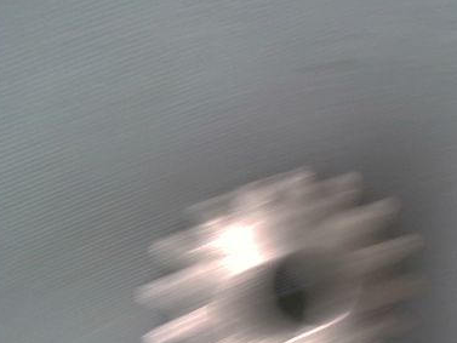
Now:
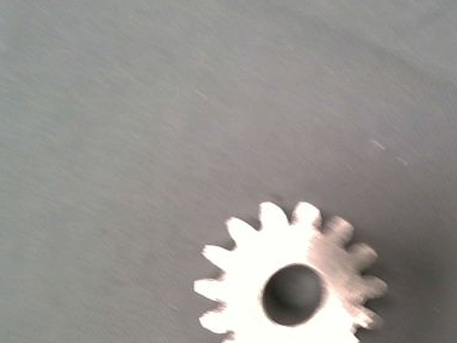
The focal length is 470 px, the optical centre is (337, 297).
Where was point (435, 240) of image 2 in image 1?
out of view
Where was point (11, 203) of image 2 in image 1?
out of view
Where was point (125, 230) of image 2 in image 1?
[68, 42]
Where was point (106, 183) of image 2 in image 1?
out of view
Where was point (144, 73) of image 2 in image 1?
out of view
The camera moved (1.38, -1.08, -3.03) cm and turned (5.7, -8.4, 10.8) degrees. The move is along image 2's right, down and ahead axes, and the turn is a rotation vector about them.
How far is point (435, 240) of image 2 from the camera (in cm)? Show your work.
Same point in image 1: out of view, so can't triangulate
Depth by eye ≈ 13.1 cm
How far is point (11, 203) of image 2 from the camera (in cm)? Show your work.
Same point in image 1: out of view, so can't triangulate
Depth by eye ≈ 12.1 cm
